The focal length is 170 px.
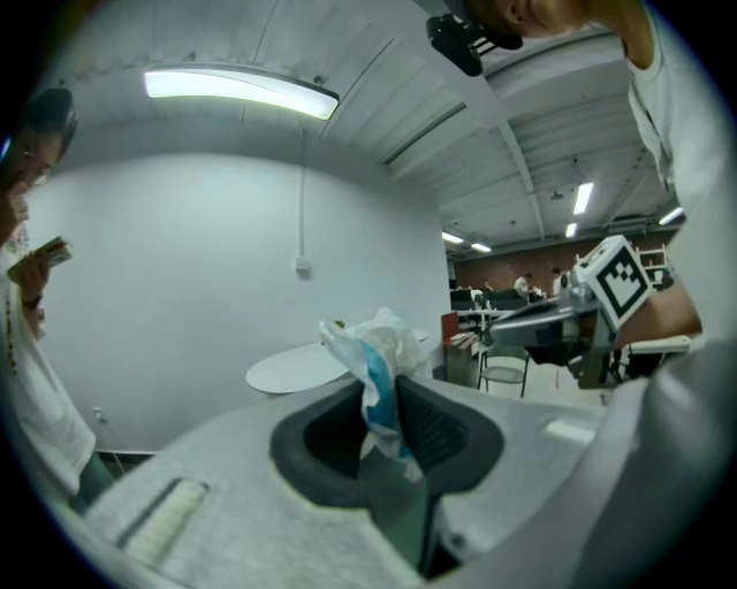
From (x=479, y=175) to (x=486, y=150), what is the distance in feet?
1.513

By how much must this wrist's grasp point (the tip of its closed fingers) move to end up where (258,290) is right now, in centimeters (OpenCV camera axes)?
(-71.8, -6.9, 86.7)

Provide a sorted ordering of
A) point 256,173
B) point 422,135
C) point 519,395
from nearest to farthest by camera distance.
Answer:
point 256,173 → point 422,135 → point 519,395

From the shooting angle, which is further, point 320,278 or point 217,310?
point 320,278

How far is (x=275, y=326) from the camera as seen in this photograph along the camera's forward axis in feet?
3.369

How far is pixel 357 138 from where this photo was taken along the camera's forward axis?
50.99 inches

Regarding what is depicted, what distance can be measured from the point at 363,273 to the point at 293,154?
1.148 meters

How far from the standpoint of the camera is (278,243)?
1.057 metres

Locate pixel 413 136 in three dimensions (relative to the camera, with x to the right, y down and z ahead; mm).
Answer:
(392, -1466, 1271)

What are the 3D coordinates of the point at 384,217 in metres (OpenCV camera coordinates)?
(0.118, -0.734, 1.614)

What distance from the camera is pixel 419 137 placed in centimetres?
128.0

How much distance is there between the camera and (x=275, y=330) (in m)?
1.023

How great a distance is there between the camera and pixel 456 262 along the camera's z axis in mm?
5042

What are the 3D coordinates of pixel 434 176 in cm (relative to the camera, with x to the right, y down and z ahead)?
(80.3, -149.6, 191.2)

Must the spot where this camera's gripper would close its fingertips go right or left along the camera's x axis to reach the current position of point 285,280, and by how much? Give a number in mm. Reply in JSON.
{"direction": "left", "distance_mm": 583}

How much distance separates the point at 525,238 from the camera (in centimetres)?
380.4

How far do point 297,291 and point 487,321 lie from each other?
394.6cm

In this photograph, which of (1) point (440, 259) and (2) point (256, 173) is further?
(1) point (440, 259)

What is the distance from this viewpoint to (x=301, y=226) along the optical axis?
1.152 metres

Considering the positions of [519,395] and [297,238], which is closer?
[297,238]

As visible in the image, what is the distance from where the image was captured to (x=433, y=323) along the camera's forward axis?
1.971 metres

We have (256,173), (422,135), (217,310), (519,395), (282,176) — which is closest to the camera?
(217,310)

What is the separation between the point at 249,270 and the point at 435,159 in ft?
6.974

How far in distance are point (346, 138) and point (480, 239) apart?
434.7 cm

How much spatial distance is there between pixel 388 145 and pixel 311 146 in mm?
736

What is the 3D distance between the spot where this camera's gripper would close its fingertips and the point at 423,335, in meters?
1.139

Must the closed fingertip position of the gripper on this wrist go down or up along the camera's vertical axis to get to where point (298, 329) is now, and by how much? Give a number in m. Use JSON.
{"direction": "down", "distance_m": 0.196}
